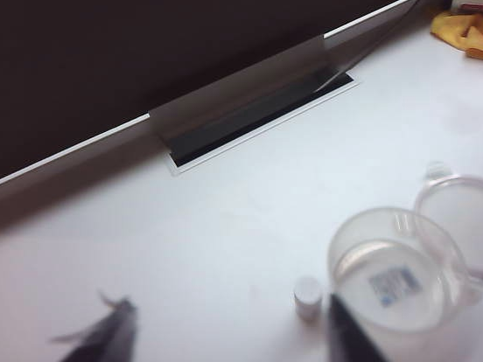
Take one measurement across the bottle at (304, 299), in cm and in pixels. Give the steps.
True span ≈ 3.3 cm
Edges: (293, 299), (322, 299)
Span in the image = 322 − 293 = 29 px
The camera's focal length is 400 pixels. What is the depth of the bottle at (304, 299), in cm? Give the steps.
Depth = focal length × true span ÷ span in the image = 400 × 3.3 ÷ 29 = 45.5 cm
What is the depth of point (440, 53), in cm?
79.1
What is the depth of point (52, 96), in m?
0.583
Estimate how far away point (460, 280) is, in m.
0.508
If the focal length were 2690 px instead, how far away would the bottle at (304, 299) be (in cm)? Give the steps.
Depth = focal length × true span ÷ span in the image = 2690 × 3.3 ÷ 29 = 306.1 cm
